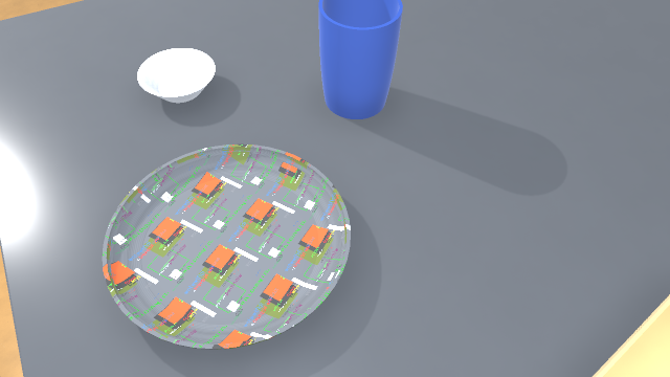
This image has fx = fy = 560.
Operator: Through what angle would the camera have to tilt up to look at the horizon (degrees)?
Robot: 51 deg.
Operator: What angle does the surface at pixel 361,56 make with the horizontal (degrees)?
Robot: 89 deg.
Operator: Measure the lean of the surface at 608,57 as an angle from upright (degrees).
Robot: 90 deg.
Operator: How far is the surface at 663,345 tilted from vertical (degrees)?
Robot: 90 deg.
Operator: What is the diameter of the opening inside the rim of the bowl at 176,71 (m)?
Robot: 0.083 m.
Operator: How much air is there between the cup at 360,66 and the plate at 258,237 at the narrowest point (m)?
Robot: 0.093 m.
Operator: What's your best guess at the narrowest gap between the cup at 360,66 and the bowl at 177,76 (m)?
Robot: 0.125 m.
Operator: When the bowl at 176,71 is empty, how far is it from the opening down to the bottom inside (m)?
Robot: 0.022 m.
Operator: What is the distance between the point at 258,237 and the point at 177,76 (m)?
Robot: 0.262 m.
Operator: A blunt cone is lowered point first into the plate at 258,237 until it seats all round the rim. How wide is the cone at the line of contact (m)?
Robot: 0.216 m.
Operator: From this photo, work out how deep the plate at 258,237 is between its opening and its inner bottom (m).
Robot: 0.018 m.
